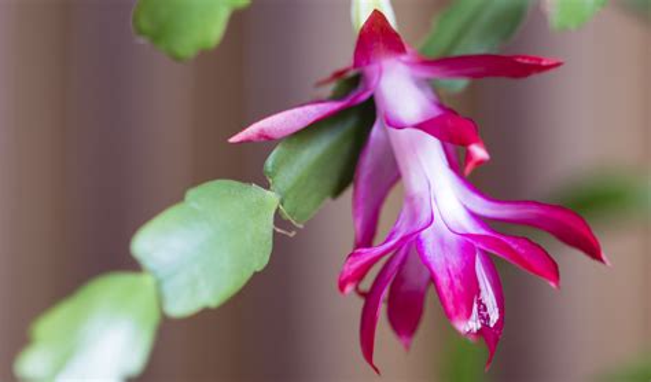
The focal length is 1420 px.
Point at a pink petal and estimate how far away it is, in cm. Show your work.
Pixel: (481, 66)
Edges: (409, 66), (562, 63)
Size in pixels = √((562 − 409)² + (66 − 63)²) = 153 px
True size ≈ 2.9 cm
Distance = focal length × true size / size in pixels = 1420 × 2.9 / 153 = 26.9 cm
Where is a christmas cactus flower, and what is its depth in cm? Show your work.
Pixel: (429, 193)
Edges: (366, 22), (492, 357)
Size in pixels = √((492 − 366)² + (357 − 22)²) = 358 px
True size ≈ 6.8 cm
Distance = focal length × true size / size in pixels = 1420 × 6.8 / 358 = 27.0 cm
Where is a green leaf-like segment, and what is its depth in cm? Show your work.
Pixel: (208, 245)
Edges: (158, 285), (272, 193)
Size in pixels = √((272 − 158)² + (285 − 193)²) = 146 px
True size ≈ 2.6 cm
Distance = focal length × true size / size in pixels = 1420 × 2.6 / 146 = 25.3 cm
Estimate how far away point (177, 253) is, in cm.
24.8
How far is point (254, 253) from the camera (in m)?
0.256
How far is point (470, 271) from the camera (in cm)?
25.4
